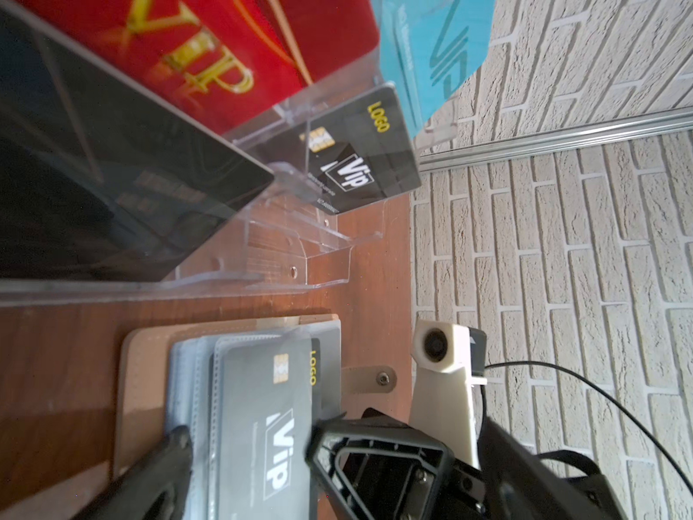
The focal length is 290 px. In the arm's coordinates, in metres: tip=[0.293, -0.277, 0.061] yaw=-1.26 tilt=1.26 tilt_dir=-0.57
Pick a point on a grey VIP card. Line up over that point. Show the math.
Grey VIP card: pixel (264, 398)
Spot straight below the gripper: (232, 425)
Error right in the picture ~ 0.018 m
Error up in the picture ~ 0.006 m
Picture right, in the arm's axes = (cos(yaw), sin(yaw)) = (cos(-1.26), sin(-1.26)) = (0.306, -0.952)
Picture up, in the arm's axes = (-sin(yaw), cos(yaw)) = (0.952, 0.306)
Move = error right * picture right + error up * picture up = 0.018 * (0.306, -0.952) + 0.006 * (0.952, 0.306) = (0.011, -0.015) m
Target = tip + move = (0.293, -0.277) + (0.011, -0.015) = (0.304, -0.292) m
Distance to move = sqrt(0.011**2 + (-0.015)**2) = 0.019 m
Lined up before moving (within 0.02 m)? 0.019 < 0.02, so yes
